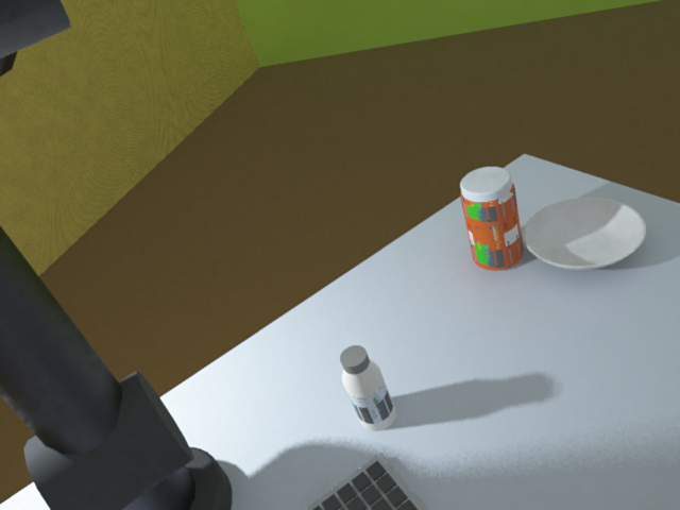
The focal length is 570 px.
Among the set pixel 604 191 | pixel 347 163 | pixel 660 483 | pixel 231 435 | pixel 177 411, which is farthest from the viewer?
pixel 347 163

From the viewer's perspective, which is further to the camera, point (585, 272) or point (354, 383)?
point (585, 272)

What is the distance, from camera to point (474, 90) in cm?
277.5

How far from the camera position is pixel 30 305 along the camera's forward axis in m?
0.480

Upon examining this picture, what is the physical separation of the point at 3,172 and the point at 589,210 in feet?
8.038

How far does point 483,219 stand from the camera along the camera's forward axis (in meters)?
0.751

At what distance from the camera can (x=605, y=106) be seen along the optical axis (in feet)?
7.571

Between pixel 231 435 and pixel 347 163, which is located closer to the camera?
pixel 231 435

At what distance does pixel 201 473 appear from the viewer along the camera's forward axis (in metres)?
0.644

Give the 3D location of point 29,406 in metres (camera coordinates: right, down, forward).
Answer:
(-0.268, 0.131, 0.494)

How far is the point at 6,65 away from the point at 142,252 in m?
1.972

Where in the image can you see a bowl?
(584,233)

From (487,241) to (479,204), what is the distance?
0.060 meters

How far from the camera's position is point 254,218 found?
2443 millimetres

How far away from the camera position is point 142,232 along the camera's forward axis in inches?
104.25

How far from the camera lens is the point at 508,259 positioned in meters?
0.790

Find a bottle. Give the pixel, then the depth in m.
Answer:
[367, 389], 0.617 m

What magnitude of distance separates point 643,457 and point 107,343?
74.05 inches

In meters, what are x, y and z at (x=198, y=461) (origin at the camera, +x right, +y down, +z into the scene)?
(-0.163, 0.238, 0.658)

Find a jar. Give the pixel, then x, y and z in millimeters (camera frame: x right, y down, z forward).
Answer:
(492,218), at (199, -48, 747)
